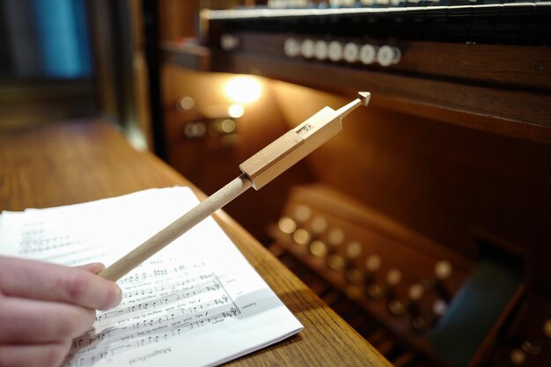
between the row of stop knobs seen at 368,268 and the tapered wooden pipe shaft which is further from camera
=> row of stop knobs
